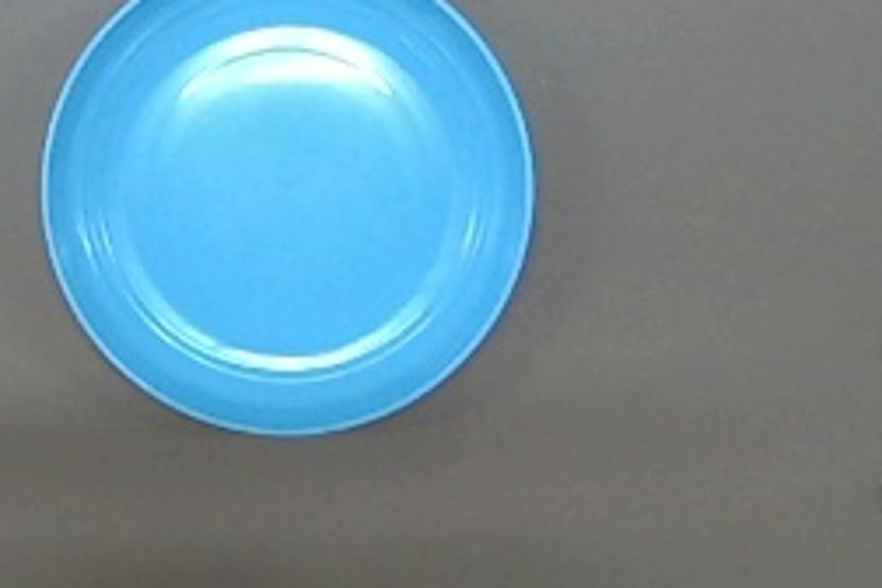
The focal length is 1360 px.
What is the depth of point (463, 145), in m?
0.557
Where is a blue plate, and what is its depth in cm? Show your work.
Pixel: (292, 187)
Endpoints: (40, 190), (533, 190)
Apparent span = 533 − 40 = 493 px
Physical span ≈ 19.7 cm
Distance from the camera = focal length × physical span / apparent span = 1360 × 19.7 / 493 = 54.3 cm
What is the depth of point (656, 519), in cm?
57.7
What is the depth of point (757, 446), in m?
0.573
